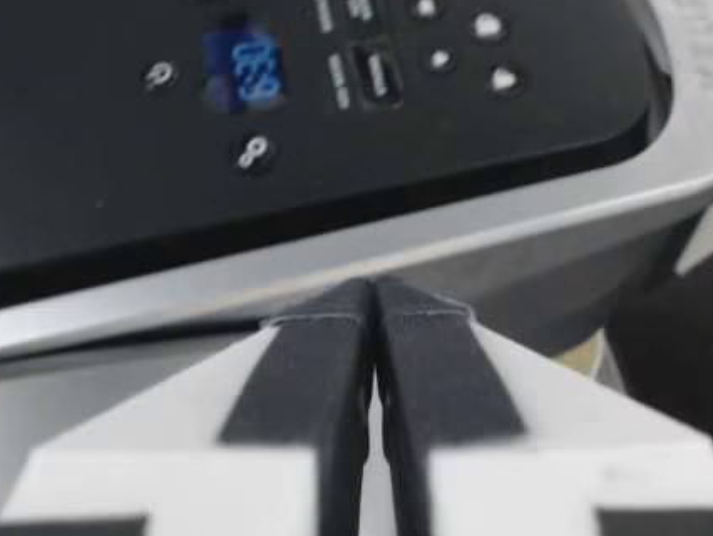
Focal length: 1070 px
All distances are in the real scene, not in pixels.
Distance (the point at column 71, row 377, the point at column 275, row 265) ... 5 centimeters
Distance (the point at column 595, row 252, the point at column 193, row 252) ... 9 centimeters
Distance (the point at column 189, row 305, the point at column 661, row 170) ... 11 centimeters
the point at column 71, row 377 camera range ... 22 centimeters
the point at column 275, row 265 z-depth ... 23 centimeters
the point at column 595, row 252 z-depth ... 25 centimeters
